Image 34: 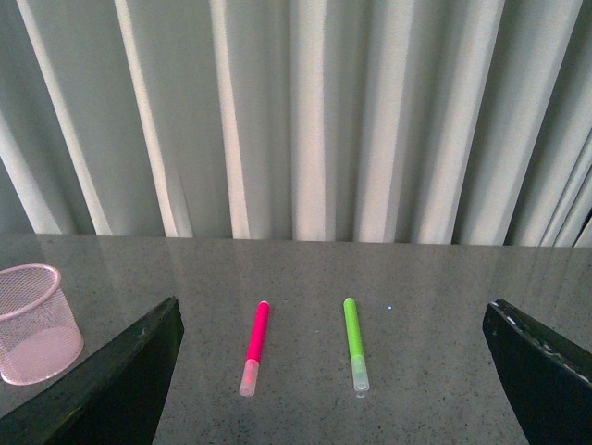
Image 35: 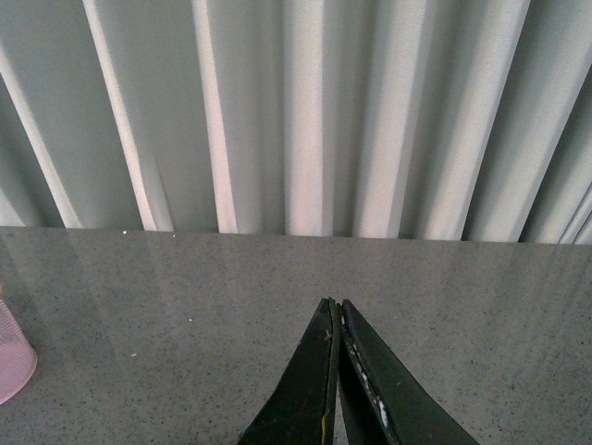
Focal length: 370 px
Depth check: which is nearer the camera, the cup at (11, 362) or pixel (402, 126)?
the cup at (11, 362)
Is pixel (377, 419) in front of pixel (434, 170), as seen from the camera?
yes
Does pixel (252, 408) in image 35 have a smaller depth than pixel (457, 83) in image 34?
yes
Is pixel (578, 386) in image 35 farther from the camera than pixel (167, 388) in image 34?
yes
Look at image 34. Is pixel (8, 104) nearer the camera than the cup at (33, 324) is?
no
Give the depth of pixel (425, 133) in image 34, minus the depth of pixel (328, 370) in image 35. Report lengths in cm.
51.5 centimeters
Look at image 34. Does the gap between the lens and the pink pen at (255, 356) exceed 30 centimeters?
yes
